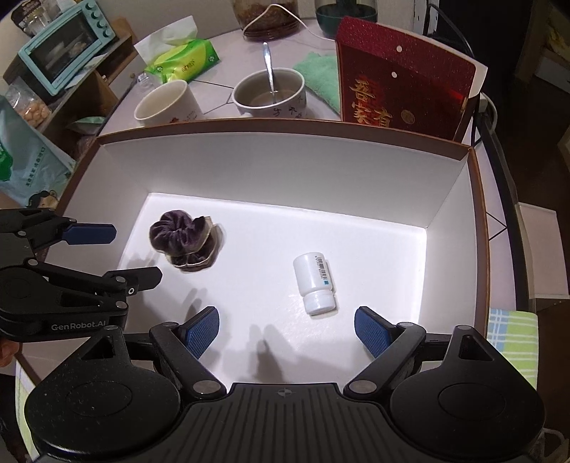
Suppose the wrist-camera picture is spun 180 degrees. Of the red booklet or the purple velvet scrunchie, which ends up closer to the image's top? The purple velvet scrunchie
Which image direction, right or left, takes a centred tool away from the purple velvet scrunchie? Right
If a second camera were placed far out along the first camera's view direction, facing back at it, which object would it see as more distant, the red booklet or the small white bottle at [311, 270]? The red booklet
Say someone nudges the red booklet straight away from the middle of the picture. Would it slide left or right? Right
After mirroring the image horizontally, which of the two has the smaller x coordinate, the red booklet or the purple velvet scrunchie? The red booklet
